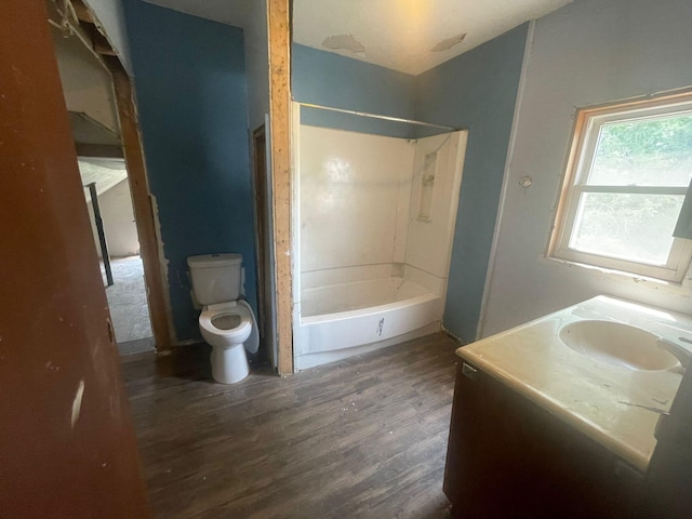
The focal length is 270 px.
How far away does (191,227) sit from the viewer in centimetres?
221

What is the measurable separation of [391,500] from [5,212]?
5.29 feet

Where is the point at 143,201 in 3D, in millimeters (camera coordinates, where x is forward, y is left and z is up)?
(1998, 1485, 424)

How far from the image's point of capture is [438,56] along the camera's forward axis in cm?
231

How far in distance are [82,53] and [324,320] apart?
238cm

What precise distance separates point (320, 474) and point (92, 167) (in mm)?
4449

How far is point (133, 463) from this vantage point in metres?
0.65

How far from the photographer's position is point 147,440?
1.50 metres

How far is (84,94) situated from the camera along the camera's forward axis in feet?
5.93

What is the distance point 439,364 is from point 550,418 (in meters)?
1.54

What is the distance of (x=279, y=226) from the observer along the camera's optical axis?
1.72 meters

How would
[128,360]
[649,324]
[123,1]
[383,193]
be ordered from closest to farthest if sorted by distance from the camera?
[649,324], [123,1], [128,360], [383,193]

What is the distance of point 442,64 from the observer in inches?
94.6

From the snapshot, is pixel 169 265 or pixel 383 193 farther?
pixel 383 193

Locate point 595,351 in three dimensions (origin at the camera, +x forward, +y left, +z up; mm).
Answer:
(1220, -1114, -413)

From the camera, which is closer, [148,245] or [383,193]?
[148,245]

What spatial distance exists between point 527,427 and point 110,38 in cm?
244

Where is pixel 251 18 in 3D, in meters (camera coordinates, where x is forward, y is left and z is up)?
(1.80, 0.62, 1.59)

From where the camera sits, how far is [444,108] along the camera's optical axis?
244 cm

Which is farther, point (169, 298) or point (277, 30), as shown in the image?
point (169, 298)

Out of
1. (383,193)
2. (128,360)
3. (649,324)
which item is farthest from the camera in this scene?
(383,193)

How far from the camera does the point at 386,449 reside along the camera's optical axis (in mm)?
1498

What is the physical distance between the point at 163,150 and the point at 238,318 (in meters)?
1.36
